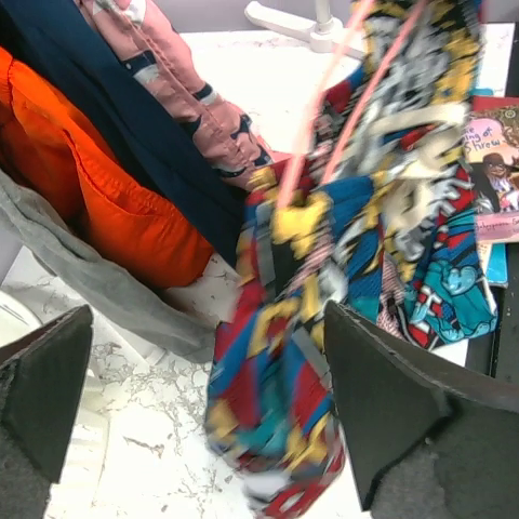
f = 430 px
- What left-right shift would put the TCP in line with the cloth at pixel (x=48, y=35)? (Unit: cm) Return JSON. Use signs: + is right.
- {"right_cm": -10.2}
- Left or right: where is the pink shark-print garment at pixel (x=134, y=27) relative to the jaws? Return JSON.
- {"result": "left"}
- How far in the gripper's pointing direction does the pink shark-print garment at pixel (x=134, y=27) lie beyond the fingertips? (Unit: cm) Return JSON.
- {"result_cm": 25.0}
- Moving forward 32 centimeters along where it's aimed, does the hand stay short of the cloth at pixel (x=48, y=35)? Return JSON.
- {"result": false}
